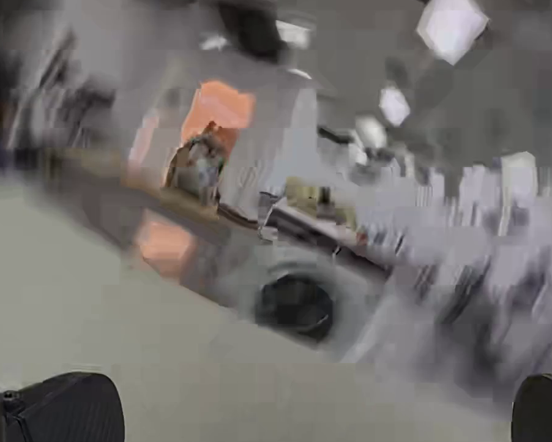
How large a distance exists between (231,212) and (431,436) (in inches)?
39.34

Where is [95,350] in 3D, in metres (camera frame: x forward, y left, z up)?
(0.471, 0.280, -0.198)

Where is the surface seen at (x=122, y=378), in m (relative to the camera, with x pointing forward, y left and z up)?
(0.450, 0.229, -0.229)

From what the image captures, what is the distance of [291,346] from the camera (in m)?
0.860

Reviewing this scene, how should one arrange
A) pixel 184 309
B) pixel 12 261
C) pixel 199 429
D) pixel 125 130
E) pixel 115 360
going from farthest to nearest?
pixel 125 130
pixel 184 309
pixel 12 261
pixel 115 360
pixel 199 429

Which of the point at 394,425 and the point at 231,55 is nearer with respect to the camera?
the point at 394,425

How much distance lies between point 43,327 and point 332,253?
3.697 ft

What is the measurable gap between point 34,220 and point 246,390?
64.7cm

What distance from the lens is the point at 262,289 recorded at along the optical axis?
1.475 meters

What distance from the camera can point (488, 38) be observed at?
3.447m

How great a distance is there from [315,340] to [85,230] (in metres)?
1.023

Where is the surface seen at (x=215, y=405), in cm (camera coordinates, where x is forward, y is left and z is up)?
(49.1, 10.0, -28.6)

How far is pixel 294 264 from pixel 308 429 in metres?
0.912

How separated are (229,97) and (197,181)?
550.9 centimetres

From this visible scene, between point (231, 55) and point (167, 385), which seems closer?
point (167, 385)

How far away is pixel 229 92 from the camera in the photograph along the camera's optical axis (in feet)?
21.042

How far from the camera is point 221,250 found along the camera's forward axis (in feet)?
4.868

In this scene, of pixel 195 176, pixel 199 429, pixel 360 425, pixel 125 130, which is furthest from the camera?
pixel 125 130

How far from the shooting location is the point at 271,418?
20.47 inches

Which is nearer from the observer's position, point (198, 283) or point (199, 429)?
point (199, 429)

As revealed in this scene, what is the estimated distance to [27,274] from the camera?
0.531 meters

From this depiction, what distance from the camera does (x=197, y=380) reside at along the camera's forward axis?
0.534m

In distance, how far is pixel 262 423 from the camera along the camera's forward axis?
0.498 metres
